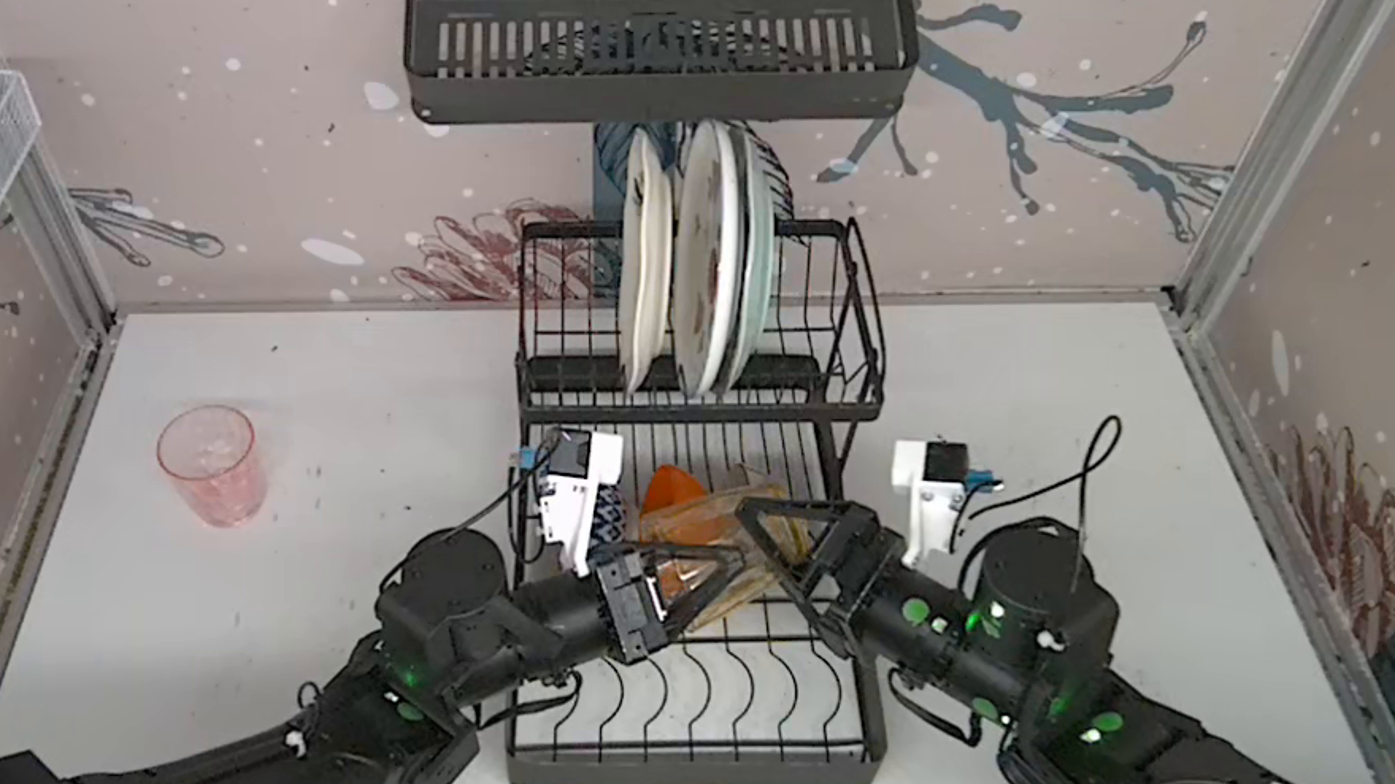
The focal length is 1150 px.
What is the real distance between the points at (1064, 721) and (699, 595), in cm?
21.7
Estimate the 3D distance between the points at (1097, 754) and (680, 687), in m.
0.391
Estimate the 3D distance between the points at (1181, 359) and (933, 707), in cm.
50.9
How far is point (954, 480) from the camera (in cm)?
73.3
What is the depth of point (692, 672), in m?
0.944
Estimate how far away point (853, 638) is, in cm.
70.7
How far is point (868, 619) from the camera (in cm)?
69.9
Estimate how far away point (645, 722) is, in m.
0.909
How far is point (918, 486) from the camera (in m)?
0.733
